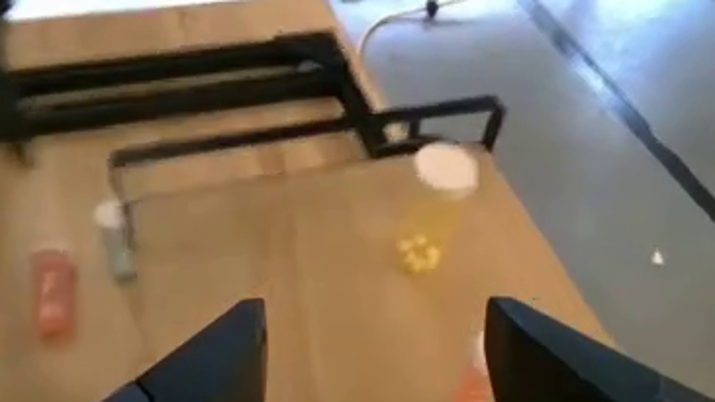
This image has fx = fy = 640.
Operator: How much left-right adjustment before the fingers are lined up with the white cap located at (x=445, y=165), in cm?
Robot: 3.8 centimetres right, roughly.
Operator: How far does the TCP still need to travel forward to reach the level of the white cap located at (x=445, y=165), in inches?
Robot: About 6.0 inches, forward only.
